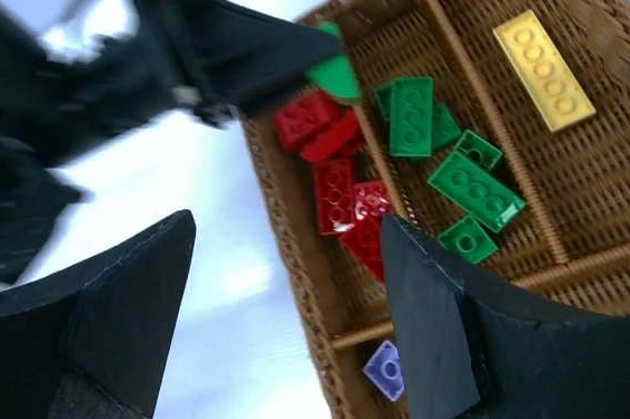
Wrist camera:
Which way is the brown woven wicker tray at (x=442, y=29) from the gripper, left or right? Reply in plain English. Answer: Right, as far as I can tell.
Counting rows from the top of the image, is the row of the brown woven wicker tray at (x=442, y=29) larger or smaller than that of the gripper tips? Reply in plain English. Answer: The row number is smaller for the brown woven wicker tray at (x=442, y=29).
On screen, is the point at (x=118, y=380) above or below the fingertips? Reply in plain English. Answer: In the photo, the point at (x=118, y=380) is below the fingertips.
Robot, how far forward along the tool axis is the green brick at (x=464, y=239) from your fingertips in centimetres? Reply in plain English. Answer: Roughly 8.9 cm.
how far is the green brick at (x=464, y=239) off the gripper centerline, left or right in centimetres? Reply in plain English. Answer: 12.8 cm to the right, approximately.
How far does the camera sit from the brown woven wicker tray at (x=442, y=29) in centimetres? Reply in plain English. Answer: Depth: 33.5 cm.
